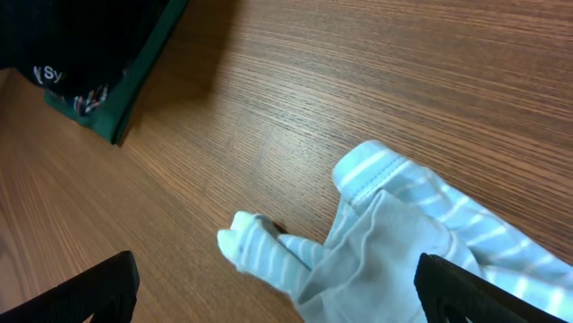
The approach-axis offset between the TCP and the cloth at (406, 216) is 3.1 cm.
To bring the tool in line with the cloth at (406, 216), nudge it right.
